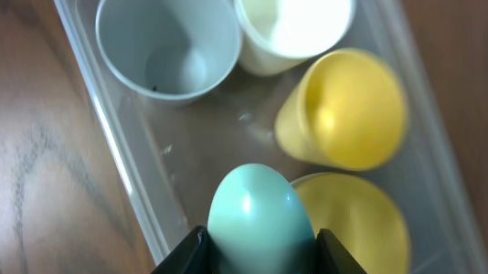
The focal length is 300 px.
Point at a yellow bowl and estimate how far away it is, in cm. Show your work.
Location: (350, 208)
Edge pixels: (307, 176), (410, 264)
Apparent span = sqrt((410 - 307)^2 + (264 - 176)^2) = 135 px
Actual span: about 10.0 cm
Depth = focal length * actual span / apparent span = 300 * 10.0 / 135 = 22.2 cm
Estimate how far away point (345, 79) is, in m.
0.198
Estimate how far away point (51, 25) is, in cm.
22.4
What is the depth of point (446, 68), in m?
0.314
